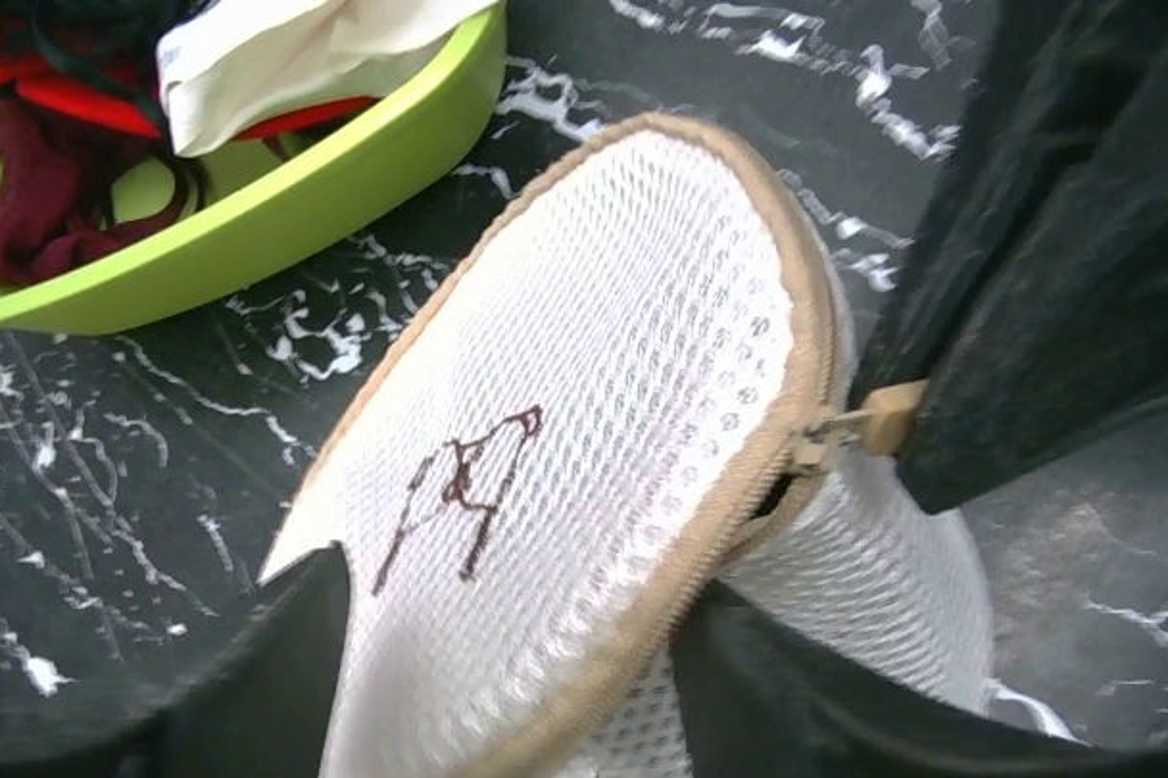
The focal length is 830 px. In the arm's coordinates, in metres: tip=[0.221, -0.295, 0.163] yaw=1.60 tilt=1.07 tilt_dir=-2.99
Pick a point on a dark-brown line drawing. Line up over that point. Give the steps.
Dark-brown line drawing: at (521, 427)
Where the gripper would land: (504, 573)
Error right in the picture: about 0.004 m
Error up in the picture: about 0.027 m
Picture right, in the arm's axes = (cos(yaw), sin(yaw)) = (cos(1.60), sin(1.60)) = (-0.029, 1.000)
Picture up, in the arm's axes = (-sin(yaw), cos(yaw)) = (-1.000, -0.029)
Move = error right * picture right + error up * picture up = 0.004 * (-0.029, 1.000) + 0.027 * (-1.000, -0.029) = (-0.027, 0.003) m
Goal = tip + move = (0.221, -0.295) + (-0.027, 0.003) = (0.194, -0.292) m
Length of the move = sqrt((-0.027)^2 + 0.003^2) = 0.027 m
Lined up before moving (within 0.02 m)? 0.027 >= 0.02, so no
